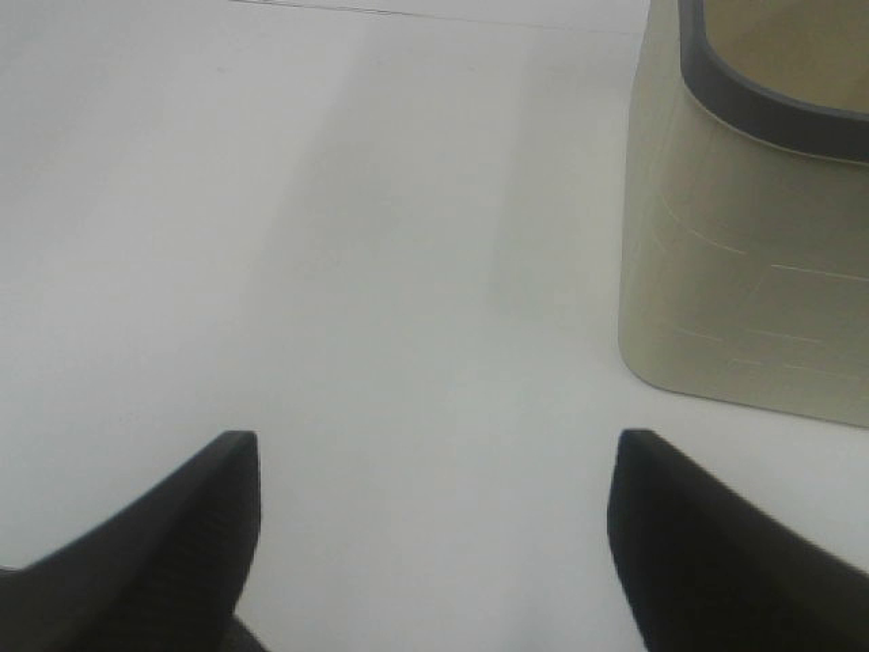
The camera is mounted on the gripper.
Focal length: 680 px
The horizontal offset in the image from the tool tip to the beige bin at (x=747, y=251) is 5.7 in to the right.
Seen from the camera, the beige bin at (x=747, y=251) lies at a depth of 12.0 in.
